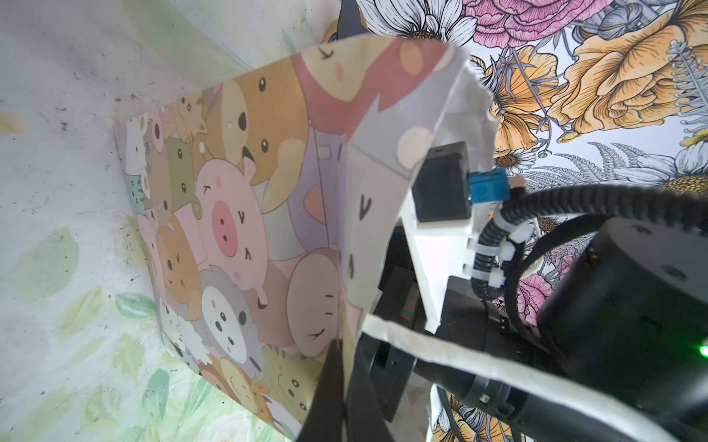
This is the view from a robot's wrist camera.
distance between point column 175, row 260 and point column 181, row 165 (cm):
7.1
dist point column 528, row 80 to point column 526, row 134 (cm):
14.8
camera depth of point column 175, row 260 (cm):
17.4
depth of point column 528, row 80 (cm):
50.5
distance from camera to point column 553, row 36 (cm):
43.3
